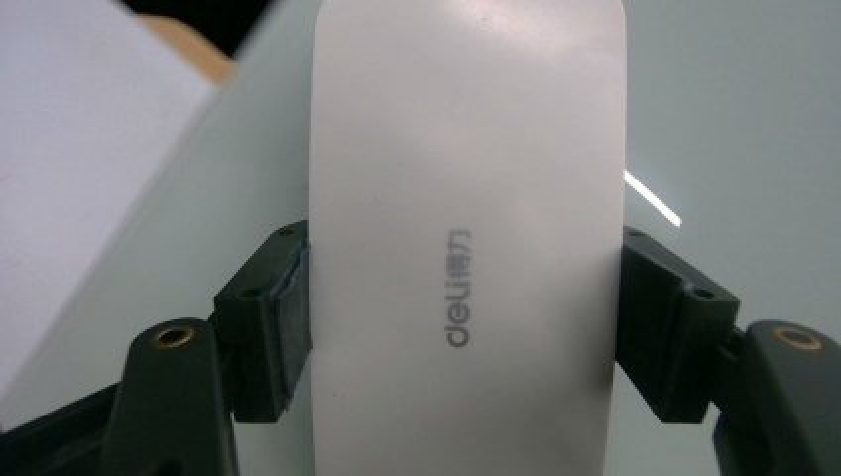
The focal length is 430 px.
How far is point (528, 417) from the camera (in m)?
0.089
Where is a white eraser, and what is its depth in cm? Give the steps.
Location: (469, 143)
Endpoints: (312, 238), (619, 238)
Apparent size = 619 - 312 = 307 px
Physical size ~ 6.2 cm
Distance = focal length * physical size / apparent size = 430 * 6.2 / 307 = 8.7 cm
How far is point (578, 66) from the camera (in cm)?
8.6
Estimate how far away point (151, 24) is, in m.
0.404
